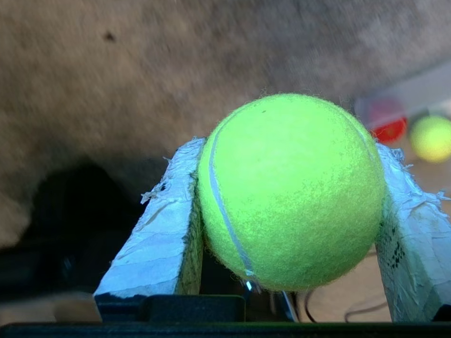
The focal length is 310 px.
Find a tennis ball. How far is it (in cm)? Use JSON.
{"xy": [433, 133], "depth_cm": 42.5}
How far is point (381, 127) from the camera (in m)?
0.399
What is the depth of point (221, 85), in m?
0.423
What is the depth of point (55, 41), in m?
0.380
